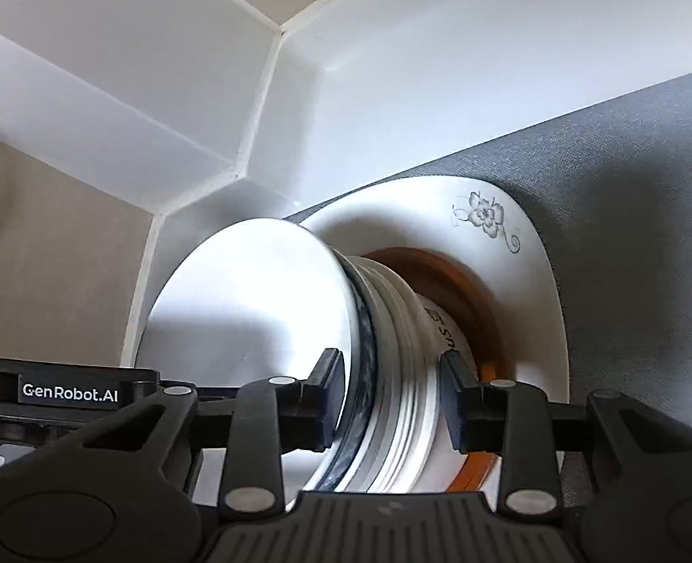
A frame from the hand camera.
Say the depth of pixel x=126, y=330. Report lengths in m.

~0.426 m

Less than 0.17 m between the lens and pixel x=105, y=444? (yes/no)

Yes

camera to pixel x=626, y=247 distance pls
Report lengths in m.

~0.172 m

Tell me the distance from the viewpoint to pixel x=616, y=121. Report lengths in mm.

~187 mm

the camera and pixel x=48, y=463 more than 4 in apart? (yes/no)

No

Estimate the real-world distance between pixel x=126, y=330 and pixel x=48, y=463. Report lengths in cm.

~40.1 cm

